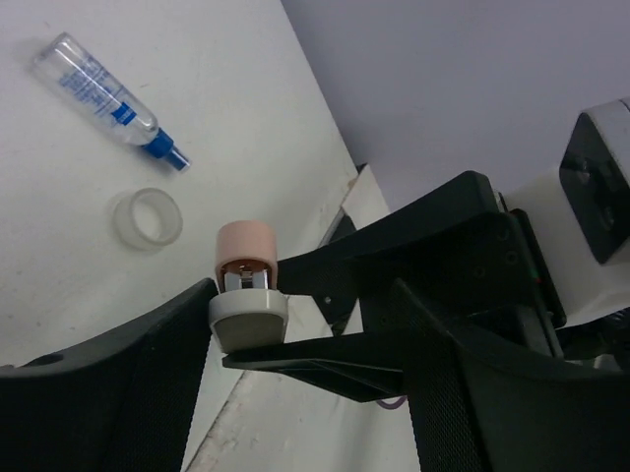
farther from lens, pixel (196, 178) or pixel (293, 244):
Pixel (293, 244).
farther from lens, pixel (17, 190) or pixel (456, 21):
Pixel (456, 21).
farther from lens, pixel (143, 135) or pixel (301, 307):
Pixel (301, 307).
line length pixel (196, 178) to pixel (17, 190):
6.3 in.
point-to-point distance pixel (143, 135)–pixel (456, 21):
21.9 in.
